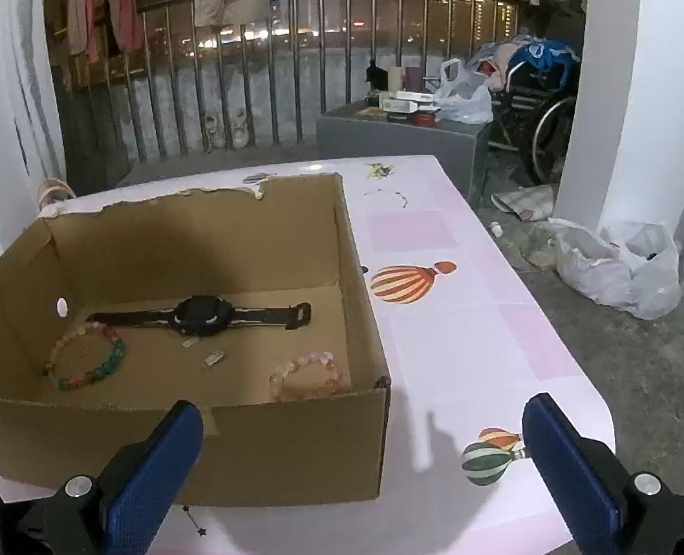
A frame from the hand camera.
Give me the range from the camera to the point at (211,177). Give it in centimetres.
Around 64.1 cm.
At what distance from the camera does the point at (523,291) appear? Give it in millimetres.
Around 366 mm.
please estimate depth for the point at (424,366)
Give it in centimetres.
Around 29.4 cm.
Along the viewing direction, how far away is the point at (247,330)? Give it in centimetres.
Around 33.3 cm.
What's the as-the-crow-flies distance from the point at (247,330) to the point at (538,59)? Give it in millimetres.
Around 1594 mm.
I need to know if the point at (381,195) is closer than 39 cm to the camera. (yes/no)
No.
